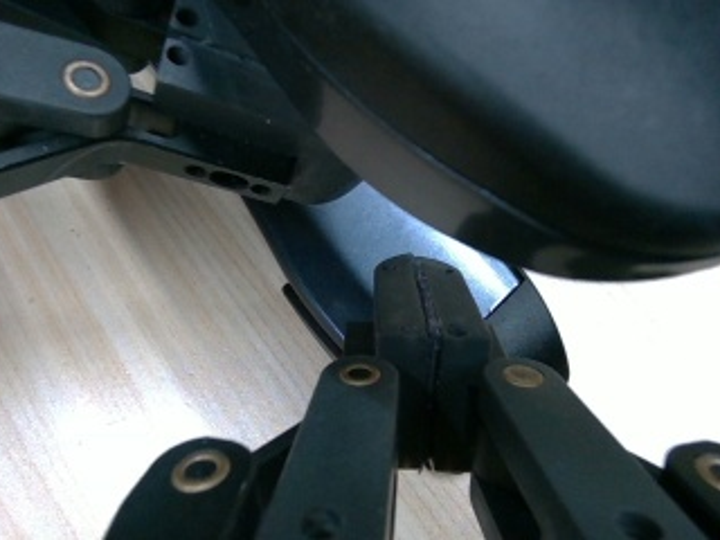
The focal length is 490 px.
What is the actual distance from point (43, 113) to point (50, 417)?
0.273 feet

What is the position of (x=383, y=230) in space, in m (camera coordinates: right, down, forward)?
(0.007, -0.011, 0.133)

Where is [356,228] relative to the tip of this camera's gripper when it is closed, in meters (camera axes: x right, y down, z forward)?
(-0.012, -0.020, 0.022)

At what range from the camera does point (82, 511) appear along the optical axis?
0.369ft

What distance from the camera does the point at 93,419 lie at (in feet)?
0.393

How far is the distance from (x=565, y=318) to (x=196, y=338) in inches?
3.79

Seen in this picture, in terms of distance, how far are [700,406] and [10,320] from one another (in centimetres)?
17.8

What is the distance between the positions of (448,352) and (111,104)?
6.0 centimetres

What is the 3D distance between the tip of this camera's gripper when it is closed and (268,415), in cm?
4.4

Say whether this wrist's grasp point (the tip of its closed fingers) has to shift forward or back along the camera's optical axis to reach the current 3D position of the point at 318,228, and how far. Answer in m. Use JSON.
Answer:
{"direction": "forward", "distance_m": 0.021}

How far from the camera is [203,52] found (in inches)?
3.11

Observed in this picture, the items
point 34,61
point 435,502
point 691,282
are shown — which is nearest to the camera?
point 34,61

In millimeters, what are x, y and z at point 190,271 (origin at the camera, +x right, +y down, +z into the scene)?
(-46, 0, 133)

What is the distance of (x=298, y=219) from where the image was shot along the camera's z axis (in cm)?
13.3

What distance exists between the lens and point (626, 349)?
12.4 centimetres

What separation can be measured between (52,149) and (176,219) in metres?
0.064

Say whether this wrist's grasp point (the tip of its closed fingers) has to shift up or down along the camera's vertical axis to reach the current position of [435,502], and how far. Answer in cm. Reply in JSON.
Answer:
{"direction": "down", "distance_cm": 4.4}

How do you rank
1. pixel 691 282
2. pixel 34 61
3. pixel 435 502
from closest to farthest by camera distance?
pixel 34 61
pixel 435 502
pixel 691 282

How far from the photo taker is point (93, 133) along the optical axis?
0.075m

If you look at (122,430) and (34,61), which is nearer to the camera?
(34,61)

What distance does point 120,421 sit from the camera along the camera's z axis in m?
0.119

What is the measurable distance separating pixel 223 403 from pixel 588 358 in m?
0.092

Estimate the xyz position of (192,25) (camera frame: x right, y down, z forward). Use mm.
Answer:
(-28, -40, 81)

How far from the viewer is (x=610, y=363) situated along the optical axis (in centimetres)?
12.3

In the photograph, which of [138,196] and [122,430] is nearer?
[122,430]

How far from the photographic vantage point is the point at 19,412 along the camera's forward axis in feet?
0.395

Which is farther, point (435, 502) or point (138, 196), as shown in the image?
point (138, 196)
